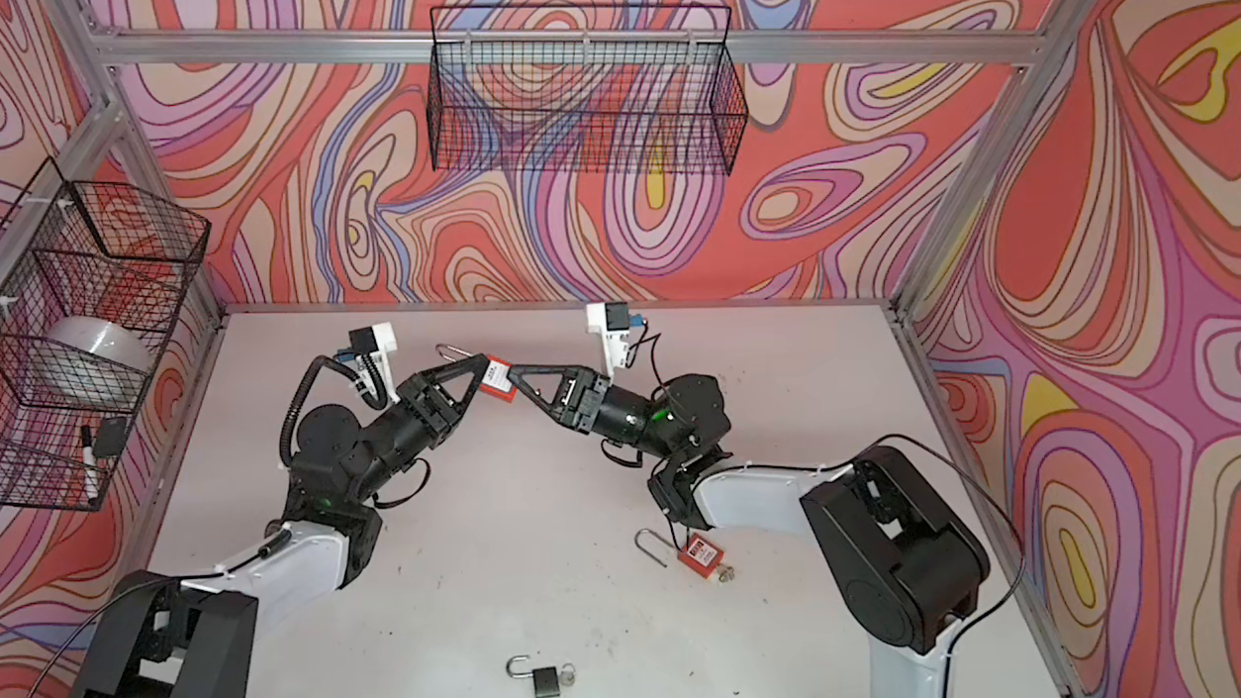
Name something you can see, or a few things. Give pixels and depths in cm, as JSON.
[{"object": "white tape roll", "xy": [81, 354], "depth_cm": 70.3}, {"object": "small black padlock", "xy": [547, 682], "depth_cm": 83.1}]
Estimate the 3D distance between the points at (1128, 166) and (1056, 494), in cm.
40.2
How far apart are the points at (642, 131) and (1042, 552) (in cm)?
78.5
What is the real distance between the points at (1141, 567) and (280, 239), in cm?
121.6
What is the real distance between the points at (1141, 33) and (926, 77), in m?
0.232
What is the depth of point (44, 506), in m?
0.692
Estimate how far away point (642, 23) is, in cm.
93.9
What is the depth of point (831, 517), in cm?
54.1
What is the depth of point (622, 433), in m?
0.776
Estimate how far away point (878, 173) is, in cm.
110.8
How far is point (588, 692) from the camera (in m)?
0.848
